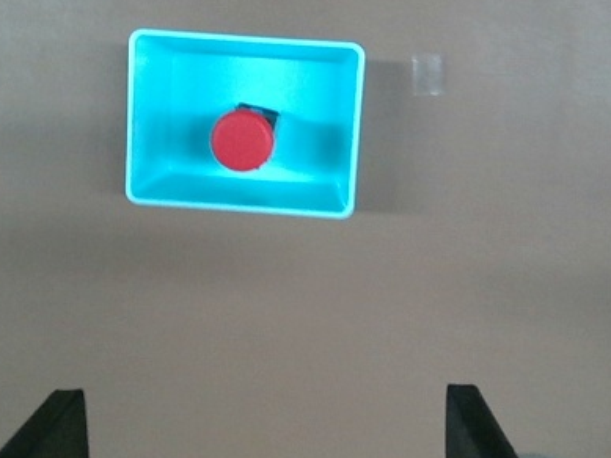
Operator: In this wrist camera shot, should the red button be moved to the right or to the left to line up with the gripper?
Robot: Right
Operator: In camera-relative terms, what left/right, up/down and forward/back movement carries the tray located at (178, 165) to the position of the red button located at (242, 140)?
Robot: 5.6 cm right; 1.4 cm up; 8.2 cm back
